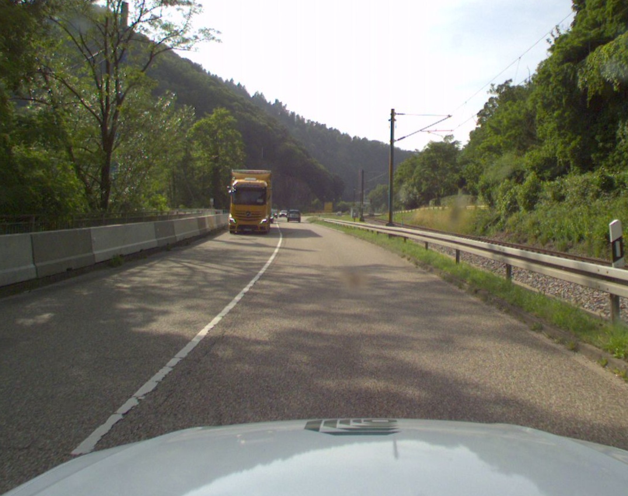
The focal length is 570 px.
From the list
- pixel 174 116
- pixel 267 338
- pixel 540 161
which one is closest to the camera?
pixel 267 338

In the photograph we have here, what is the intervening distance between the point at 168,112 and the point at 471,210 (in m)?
26.1

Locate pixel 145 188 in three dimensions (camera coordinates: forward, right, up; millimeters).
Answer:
(23740, -6919, 2490)

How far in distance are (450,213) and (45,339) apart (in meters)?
42.9

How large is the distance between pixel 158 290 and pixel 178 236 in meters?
13.6

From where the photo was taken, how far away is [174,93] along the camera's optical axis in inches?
1077

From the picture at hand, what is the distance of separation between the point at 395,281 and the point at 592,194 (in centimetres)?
1363

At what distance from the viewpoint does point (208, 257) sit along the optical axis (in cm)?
1900

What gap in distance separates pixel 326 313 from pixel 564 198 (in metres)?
20.7

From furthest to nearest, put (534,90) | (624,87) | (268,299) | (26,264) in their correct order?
1. (534,90)
2. (624,87)
3. (26,264)
4. (268,299)

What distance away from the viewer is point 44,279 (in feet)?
39.9

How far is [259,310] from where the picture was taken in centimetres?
882

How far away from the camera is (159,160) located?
88.0 feet

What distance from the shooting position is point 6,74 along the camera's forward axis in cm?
1253

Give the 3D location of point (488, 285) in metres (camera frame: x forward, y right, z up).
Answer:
(9.82, 3.07, -0.63)

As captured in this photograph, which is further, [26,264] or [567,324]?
[26,264]

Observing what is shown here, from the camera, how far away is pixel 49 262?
12.5 meters

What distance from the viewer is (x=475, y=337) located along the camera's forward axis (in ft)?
21.9

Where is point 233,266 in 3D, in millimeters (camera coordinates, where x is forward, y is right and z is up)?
(15742, -2144, -480)

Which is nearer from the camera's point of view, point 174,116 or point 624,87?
point 174,116

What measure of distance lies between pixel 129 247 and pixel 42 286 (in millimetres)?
5713

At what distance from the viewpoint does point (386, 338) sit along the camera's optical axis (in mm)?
6812

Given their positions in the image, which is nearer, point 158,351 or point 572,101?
point 158,351
